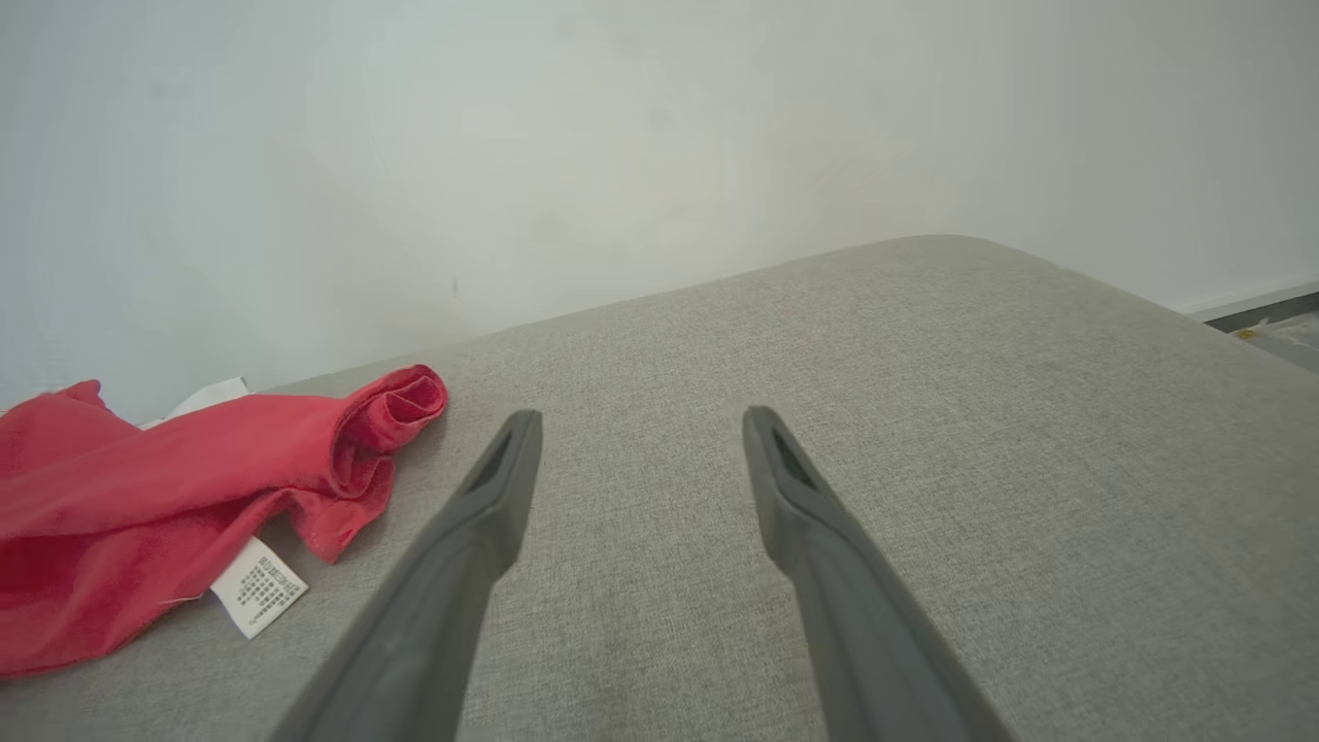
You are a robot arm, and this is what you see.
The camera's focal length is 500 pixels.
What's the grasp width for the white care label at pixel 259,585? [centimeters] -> The physical width of the white care label at pixel 259,585 comes out to 2.7 cm.
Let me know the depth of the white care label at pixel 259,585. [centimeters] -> The distance from the camera to the white care label at pixel 259,585 is 19.5 cm.
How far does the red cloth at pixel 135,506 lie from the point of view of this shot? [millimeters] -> In camera coordinates, the red cloth at pixel 135,506 has a depth of 204 mm.
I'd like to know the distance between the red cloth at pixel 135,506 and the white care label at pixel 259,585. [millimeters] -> The actual distance between the red cloth at pixel 135,506 and the white care label at pixel 259,585 is close to 71 mm.
